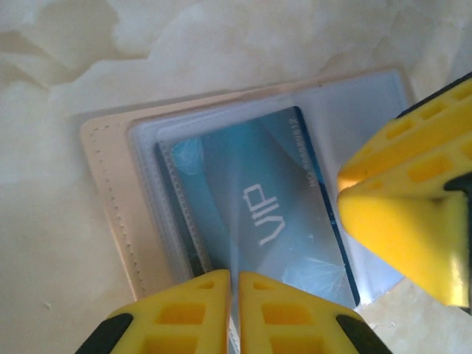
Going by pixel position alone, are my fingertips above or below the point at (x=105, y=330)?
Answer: above
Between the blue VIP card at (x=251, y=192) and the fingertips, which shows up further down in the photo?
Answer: the fingertips
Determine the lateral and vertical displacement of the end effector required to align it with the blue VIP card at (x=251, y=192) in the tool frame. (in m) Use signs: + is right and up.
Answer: 0.006, 0.020
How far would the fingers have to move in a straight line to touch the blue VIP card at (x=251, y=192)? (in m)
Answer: 0.034
